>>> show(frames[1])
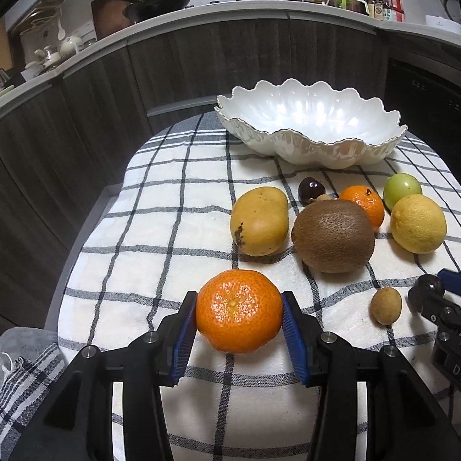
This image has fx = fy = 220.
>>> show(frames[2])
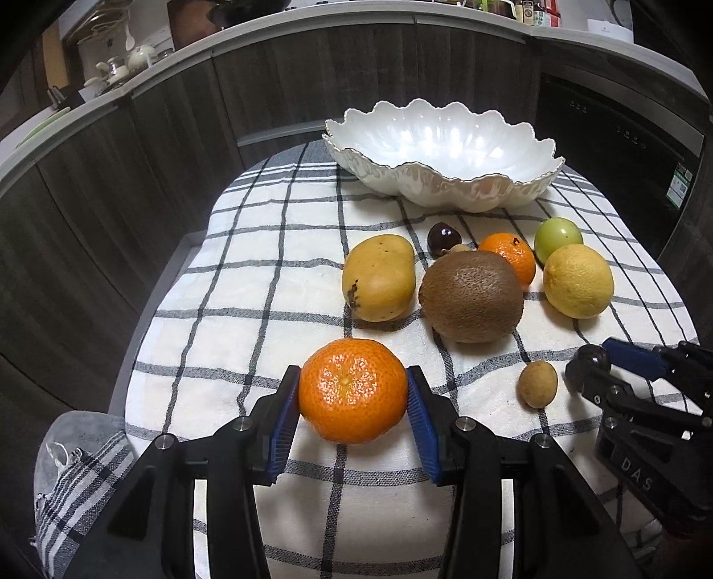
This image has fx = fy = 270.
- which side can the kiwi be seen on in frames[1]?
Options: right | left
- right
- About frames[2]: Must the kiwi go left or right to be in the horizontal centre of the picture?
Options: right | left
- left
